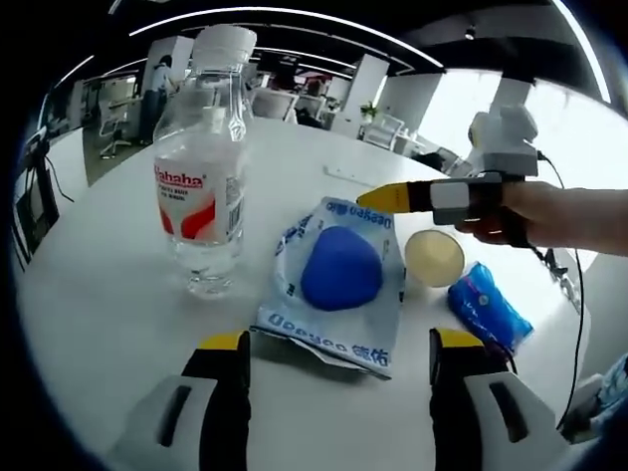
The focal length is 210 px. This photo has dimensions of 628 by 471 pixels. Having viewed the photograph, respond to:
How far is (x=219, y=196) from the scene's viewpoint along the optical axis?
99 mm

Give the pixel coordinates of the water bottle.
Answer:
(202,177)

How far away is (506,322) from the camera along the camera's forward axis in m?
0.163

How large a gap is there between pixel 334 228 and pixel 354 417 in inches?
7.62

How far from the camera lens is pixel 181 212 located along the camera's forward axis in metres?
0.096

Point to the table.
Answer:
[104,297]

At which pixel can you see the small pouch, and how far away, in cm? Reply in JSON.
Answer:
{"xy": [490, 309], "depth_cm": 18.4}

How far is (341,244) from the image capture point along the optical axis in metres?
0.223

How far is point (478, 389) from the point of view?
0.042 m

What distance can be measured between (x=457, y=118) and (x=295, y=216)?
377.6 centimetres

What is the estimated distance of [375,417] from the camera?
10.0cm

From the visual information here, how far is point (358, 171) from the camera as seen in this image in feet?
1.626

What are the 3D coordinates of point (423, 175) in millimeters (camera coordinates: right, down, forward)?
(428, -242, 732)

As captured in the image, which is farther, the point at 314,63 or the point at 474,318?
the point at 314,63

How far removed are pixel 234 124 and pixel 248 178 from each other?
0.252 metres

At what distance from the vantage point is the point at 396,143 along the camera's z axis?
290.5cm

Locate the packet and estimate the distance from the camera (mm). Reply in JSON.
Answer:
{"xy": [337, 283], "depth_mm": 181}

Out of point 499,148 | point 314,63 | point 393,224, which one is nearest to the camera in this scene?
point 499,148

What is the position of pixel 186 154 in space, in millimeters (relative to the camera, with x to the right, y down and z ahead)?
(-59, -37, 80)

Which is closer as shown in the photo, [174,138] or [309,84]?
[174,138]

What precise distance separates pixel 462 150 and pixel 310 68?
4.162m

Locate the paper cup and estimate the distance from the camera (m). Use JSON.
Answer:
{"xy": [435, 257], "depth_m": 0.210}
